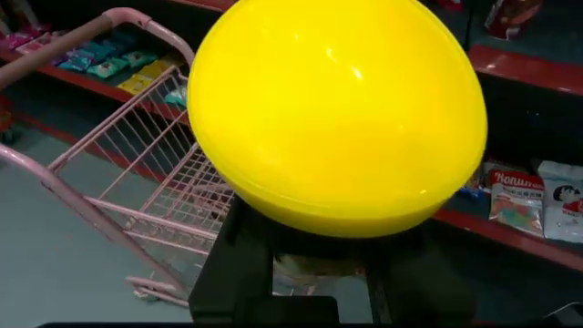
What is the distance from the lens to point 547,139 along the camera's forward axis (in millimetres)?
851

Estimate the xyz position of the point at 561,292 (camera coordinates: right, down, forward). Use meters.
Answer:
(0.951, 0.435, 1.053)

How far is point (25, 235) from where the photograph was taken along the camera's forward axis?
47.52 inches

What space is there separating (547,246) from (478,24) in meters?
0.57

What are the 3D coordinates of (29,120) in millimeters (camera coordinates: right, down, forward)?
(-1376, -258, 1539)

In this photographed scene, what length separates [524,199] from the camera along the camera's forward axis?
0.76 meters

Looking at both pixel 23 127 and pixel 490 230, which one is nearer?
pixel 490 230

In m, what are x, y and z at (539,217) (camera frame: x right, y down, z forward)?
(0.624, 0.120, 0.748)

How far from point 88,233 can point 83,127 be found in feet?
2.02

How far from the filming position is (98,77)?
3.525ft

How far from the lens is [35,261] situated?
1.14 m

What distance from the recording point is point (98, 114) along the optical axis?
1544 mm

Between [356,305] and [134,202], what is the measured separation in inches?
40.28

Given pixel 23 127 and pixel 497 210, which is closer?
pixel 497 210

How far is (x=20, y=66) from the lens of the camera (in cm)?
50.2

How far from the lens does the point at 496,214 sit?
757 mm

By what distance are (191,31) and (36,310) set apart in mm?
1134

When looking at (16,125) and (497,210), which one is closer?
(497,210)

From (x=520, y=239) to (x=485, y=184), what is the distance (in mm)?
157

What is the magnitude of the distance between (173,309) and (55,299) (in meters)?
0.44

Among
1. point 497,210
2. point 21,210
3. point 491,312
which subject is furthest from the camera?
point 21,210

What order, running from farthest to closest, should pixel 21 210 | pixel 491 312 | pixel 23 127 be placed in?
pixel 23 127 > pixel 21 210 > pixel 491 312

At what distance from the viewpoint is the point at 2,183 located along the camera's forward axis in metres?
1.34
